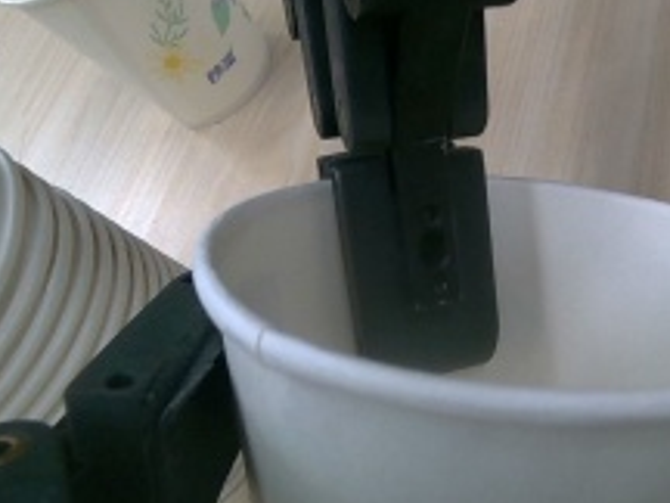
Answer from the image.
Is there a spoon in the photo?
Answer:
No, there isn't.
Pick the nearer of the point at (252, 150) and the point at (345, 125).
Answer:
the point at (345, 125)
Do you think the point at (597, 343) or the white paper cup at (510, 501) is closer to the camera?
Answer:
the white paper cup at (510, 501)
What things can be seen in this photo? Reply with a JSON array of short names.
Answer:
["white paper cup", "black gripper fingers", "stack of cups", "cup with a flower print", "light wood-grain surface"]
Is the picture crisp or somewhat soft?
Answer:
Somewhat soft and blurry
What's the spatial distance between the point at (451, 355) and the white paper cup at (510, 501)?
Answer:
4.0 centimeters
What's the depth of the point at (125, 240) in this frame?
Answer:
17.6 centimeters
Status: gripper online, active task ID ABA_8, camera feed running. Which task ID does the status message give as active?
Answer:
ABA_8
